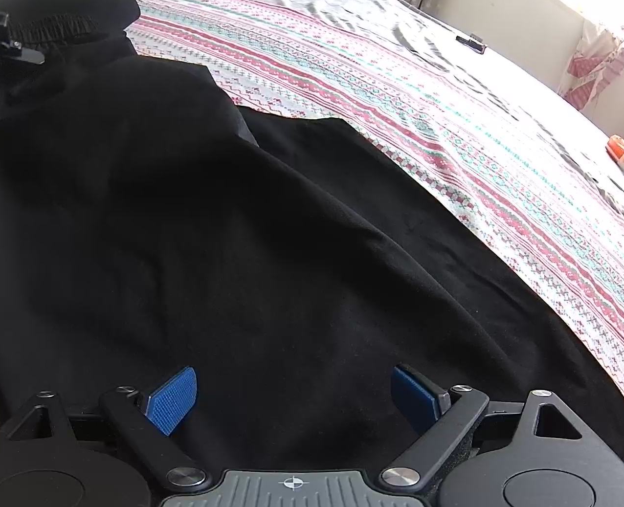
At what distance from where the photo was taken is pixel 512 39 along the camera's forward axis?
1703 mm

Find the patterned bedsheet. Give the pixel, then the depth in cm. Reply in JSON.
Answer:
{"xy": [392, 92], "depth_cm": 43.0}

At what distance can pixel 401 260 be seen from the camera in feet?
0.675

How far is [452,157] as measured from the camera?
34.4 centimetres

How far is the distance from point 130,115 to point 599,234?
1.772 ft

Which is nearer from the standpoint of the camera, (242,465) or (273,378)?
(242,465)

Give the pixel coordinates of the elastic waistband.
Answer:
[64,26]

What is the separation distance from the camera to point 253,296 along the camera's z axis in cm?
17.6

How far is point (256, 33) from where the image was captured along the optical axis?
46.9 centimetres

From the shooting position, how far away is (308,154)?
25.8 cm

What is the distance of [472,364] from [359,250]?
9.1 centimetres

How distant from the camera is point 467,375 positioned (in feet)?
0.586

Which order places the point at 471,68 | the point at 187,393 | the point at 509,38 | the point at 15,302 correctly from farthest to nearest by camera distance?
1. the point at 509,38
2. the point at 471,68
3. the point at 15,302
4. the point at 187,393

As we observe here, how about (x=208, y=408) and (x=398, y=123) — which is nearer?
(x=208, y=408)

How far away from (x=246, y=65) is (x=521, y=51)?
7.097 feet

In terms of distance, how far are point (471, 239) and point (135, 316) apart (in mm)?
220

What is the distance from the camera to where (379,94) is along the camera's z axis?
0.411m

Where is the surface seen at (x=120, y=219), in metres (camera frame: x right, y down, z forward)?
(-0.106, -0.021, 0.183)

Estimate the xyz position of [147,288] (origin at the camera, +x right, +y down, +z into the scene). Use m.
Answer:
(-0.079, 0.016, 0.163)
